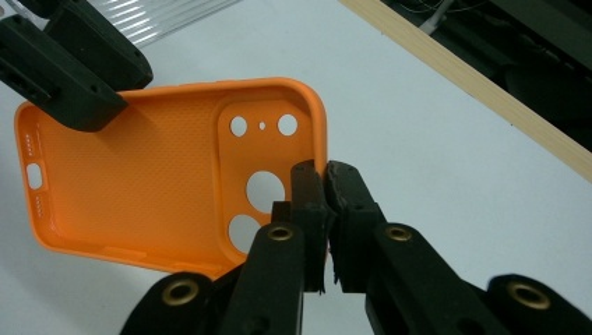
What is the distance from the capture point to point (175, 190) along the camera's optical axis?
0.366ft

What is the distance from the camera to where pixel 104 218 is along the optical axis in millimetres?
134

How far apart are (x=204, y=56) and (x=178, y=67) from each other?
0.03 metres

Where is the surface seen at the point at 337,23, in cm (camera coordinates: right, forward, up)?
(5.4, 38.9, 18.5)

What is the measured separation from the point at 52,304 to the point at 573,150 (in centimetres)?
59.8

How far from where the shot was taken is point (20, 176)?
222mm

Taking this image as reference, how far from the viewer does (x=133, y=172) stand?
118 millimetres

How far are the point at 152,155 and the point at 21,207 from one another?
0.579 ft

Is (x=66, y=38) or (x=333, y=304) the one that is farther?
(x=333, y=304)

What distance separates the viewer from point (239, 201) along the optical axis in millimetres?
106

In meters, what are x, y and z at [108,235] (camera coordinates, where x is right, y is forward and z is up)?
(-0.085, 0.137, -0.031)

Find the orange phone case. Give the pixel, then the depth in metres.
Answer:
[140,182], 0.118 metres

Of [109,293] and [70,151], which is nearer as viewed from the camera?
[70,151]

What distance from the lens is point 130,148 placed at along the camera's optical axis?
4.48 inches

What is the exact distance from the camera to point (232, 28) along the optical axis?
340 mm

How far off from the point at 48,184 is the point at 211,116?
10.4 cm

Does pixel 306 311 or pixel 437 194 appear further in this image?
pixel 437 194

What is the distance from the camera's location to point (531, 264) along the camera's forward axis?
292 mm
